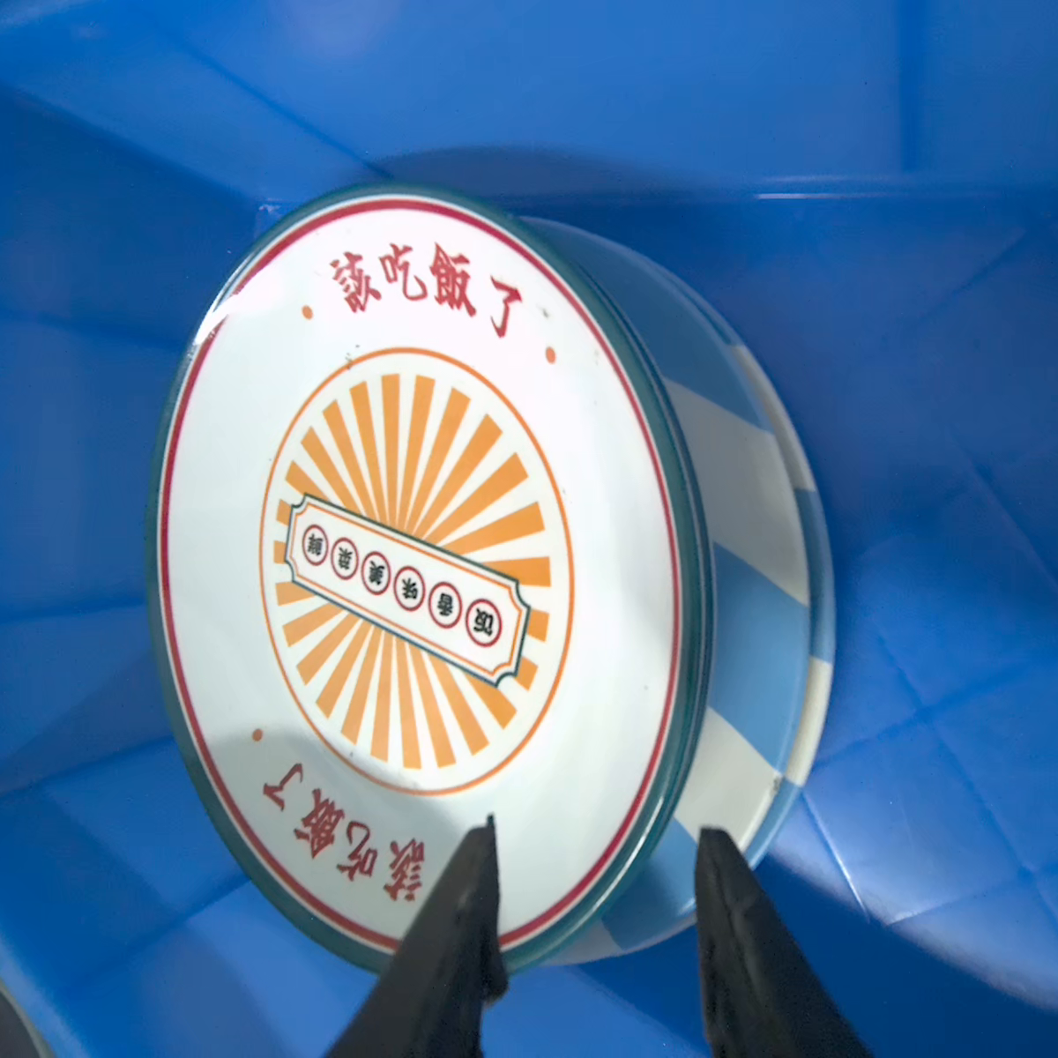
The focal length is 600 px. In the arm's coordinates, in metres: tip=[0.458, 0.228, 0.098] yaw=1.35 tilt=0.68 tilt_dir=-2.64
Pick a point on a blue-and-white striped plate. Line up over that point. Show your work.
Blue-and-white striped plate: at (759, 596)
Spot straight below the gripper: (664, 775)
Gap right in the picture ≈ 0.016 m
Gap up in the picture ≈ 0.034 m
Picture right, in the arm's axes = (cos(yaw), sin(yaw)) = (cos(1.35), sin(1.35)) = (0.219, 0.976)
Picture up, in the arm's axes = (-sin(yaw), cos(yaw)) = (-0.976, 0.219)
Move = gap right * picture right + gap up * picture up = 0.016 * (0.219, 0.976) + 0.034 * (-0.976, 0.219) = (-0.030, 0.023) m
Target = tip + move = (0.458, 0.228) + (-0.030, 0.023) = (0.428, 0.251) m
Distance to move = sqrt((-0.030)^2 + 0.023^2) = 0.038 m
Already lined up (within 0.02 m)? 0.038 >= 0.02, so no
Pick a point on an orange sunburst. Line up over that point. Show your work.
Orange sunburst: at (411, 549)
Spot straight below the gripper: (664, 775)
Gap right in the picture ≈ -0.085 m
Gap up in the picture ≈ 0.042 m
Picture right, in the arm's axes = (cos(yaw), sin(yaw)) = (cos(1.35), sin(1.35)) = (0.219, 0.976)
Picture up, in the arm's axes = (-sin(yaw), cos(yaw)) = (-0.976, 0.219)
Move = gap right * picture right + gap up * picture up = -0.085 * (0.219, 0.976) + 0.042 * (-0.976, 0.219) = (-0.060, -0.074) m
Target = tip + move = (0.458, 0.228) + (-0.060, -0.074) = (0.398, 0.154) m
Distance to move = sqrt((-0.060)^2 + (-0.074)^2) = 0.095 m
Already lined up (within 0.02 m)? 0.095 >= 0.02, so no
